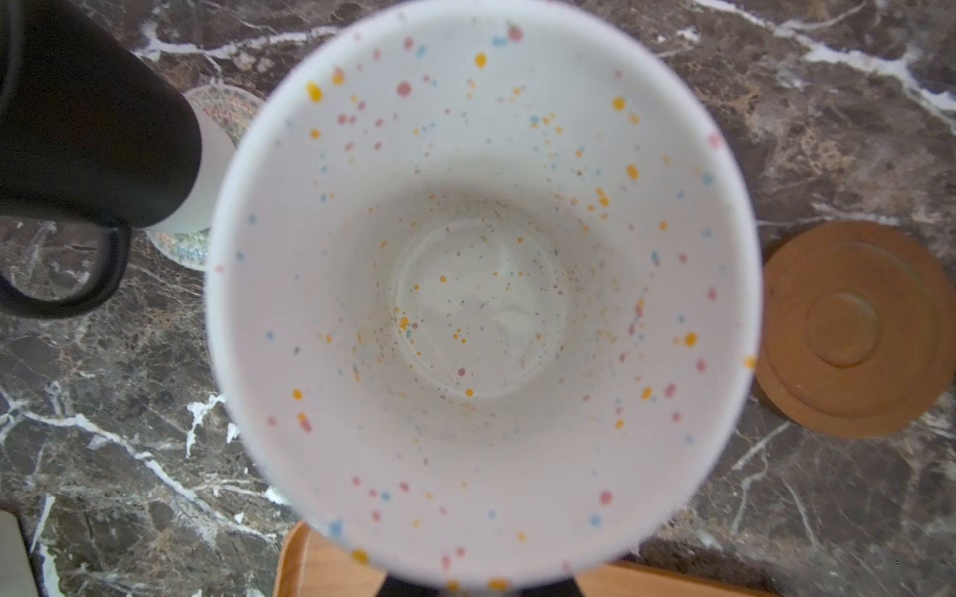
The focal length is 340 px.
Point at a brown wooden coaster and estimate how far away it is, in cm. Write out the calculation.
Location: (858, 347)
Edge pixels: (850, 437), (867, 223)
Span in pixels = √((867 - 850)² + (437 - 223)²) = 215 px
Actual span ≈ 10.8 cm
Depth = focal length · actual span / span in pixels = 340 · 10.8 / 215 = 17.1 cm
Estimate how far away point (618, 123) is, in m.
0.063
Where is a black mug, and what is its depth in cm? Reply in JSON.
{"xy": [101, 131], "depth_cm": 12.7}
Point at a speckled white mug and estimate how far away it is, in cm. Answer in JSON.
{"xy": [483, 282], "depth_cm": 13.7}
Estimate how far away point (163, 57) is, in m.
0.216
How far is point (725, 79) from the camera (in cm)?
19.6
